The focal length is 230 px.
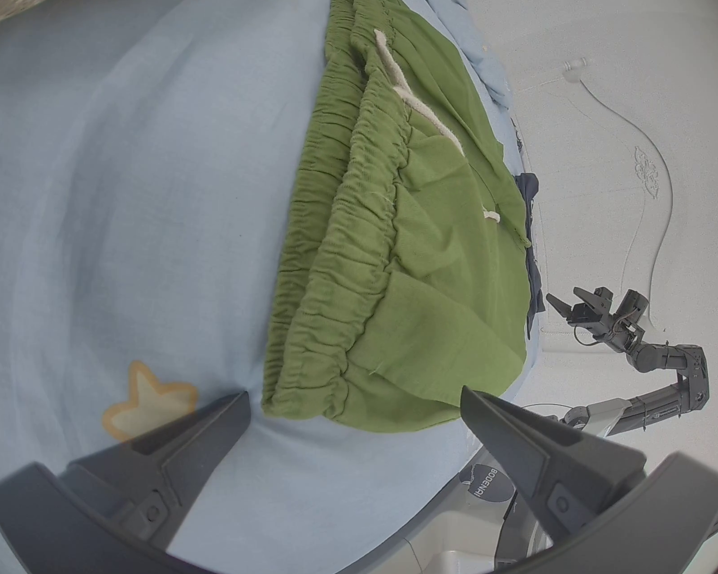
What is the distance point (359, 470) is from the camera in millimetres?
109

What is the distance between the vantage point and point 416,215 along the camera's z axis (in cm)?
10.5

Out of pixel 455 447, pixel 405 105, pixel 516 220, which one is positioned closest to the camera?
pixel 405 105

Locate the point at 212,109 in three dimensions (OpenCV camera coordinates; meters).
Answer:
(-0.056, -0.068, 0.066)

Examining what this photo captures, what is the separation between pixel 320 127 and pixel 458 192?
0.292 feet

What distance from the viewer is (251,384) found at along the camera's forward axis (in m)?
0.077

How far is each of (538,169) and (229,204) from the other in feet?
3.986

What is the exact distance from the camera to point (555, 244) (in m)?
0.748

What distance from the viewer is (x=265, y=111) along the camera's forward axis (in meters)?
0.082

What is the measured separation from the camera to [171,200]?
60 millimetres

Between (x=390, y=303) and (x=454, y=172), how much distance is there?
9.6 centimetres

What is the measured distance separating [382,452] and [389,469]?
1.9cm

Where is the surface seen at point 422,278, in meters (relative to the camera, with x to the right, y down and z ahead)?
(0.029, -0.004, 0.105)

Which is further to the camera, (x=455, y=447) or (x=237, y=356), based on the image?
(x=455, y=447)

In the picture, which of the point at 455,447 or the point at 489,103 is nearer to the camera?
the point at 455,447

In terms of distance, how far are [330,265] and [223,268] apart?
1.47 inches

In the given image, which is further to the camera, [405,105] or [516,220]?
[516,220]

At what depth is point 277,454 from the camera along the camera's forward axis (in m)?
0.079

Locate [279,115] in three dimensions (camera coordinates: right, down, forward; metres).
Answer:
(-0.036, -0.077, 0.086)

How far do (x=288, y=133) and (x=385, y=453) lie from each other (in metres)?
0.179

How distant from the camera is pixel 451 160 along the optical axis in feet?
0.405

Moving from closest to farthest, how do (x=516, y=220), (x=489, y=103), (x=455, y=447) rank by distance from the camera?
(x=455, y=447) < (x=516, y=220) < (x=489, y=103)

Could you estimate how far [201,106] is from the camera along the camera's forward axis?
0.206ft
